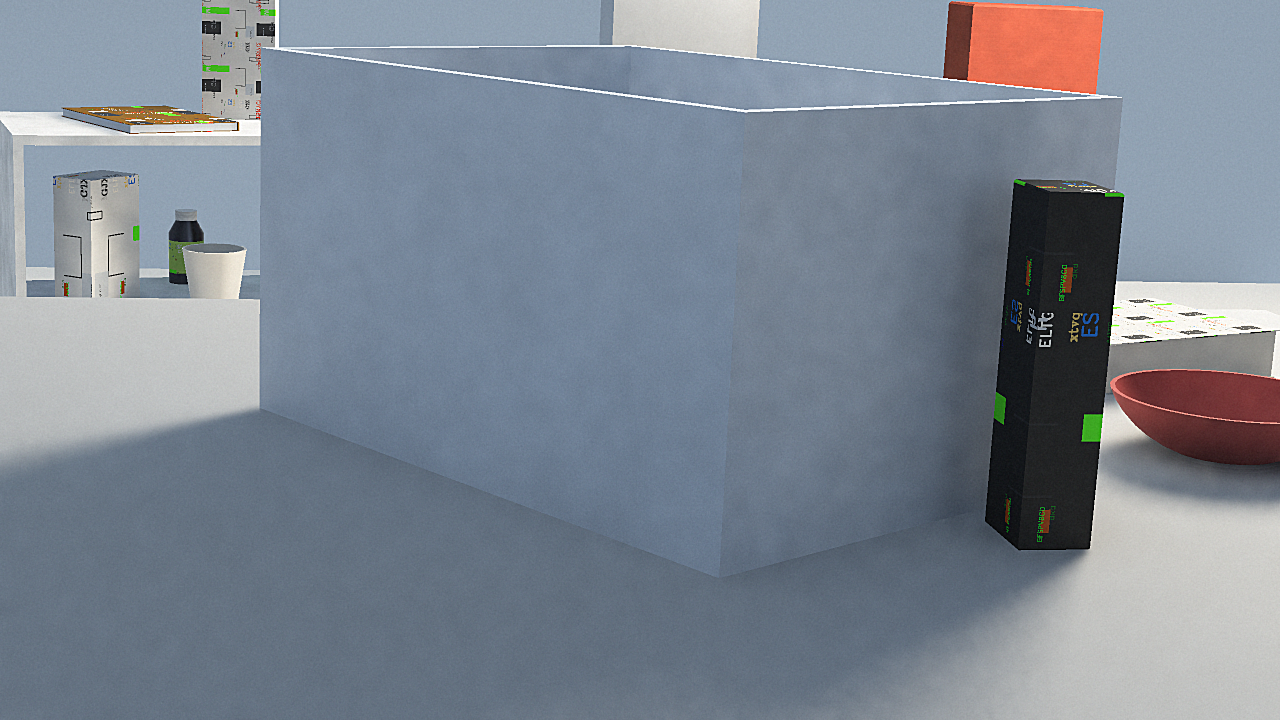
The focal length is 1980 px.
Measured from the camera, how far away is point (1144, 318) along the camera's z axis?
1.46 metres

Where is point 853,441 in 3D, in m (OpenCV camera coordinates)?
(0.106, 0.041, 0.987)

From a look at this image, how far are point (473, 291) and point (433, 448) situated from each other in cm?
9.8

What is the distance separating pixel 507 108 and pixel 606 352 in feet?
0.46

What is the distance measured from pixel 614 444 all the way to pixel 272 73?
1.142 feet

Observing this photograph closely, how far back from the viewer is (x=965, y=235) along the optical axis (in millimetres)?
1018

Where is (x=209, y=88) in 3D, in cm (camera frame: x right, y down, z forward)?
(-58.9, -37.2, 270.7)

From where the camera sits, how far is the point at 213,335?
4.666ft

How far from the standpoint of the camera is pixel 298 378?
118.4cm

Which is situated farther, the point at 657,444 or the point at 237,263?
the point at 237,263

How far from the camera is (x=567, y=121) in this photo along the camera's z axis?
97.9cm

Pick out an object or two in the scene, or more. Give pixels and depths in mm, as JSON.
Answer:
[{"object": "bowl", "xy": [1207, 402], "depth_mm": 1275}]

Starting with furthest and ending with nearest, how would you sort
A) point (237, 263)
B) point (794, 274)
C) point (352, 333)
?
point (237, 263) > point (352, 333) > point (794, 274)

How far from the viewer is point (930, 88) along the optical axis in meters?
1.18

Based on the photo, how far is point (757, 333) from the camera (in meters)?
0.92

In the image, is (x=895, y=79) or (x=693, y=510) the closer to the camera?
(x=693, y=510)

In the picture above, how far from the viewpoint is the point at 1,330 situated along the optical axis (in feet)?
4.61

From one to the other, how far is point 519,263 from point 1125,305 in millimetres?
652
